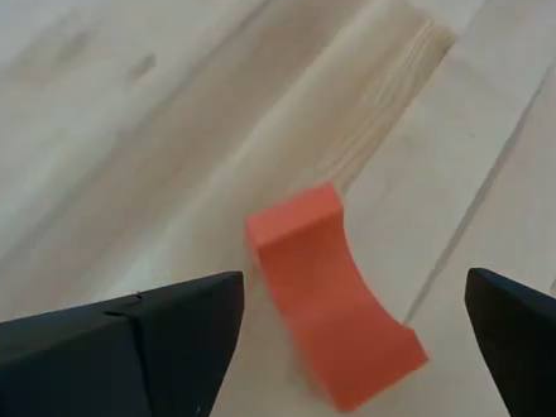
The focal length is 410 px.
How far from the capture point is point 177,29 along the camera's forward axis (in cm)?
17.9

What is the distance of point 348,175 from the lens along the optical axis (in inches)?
6.38

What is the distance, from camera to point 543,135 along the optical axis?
0.176 m

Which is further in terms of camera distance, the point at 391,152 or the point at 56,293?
the point at 391,152

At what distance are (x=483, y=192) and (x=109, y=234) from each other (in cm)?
14.6

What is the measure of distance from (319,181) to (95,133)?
0.282 ft

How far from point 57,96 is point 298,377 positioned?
13.8 centimetres

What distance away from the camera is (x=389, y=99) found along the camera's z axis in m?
0.176

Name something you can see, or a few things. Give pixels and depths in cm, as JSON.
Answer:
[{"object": "orange block", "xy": [332, 316], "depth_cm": 12.5}]

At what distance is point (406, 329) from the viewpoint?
0.126 metres

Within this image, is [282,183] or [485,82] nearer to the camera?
[282,183]

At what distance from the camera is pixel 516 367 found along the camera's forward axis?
0.255ft

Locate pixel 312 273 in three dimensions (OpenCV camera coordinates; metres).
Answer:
(0.011, 0.021, 0.129)

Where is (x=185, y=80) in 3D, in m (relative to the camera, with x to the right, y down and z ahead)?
(-0.037, -0.052, 0.171)

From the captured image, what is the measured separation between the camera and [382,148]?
167 mm

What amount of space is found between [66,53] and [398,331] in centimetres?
16.4

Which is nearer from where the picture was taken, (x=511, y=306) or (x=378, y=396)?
(x=511, y=306)

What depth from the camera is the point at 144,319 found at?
0.224 ft
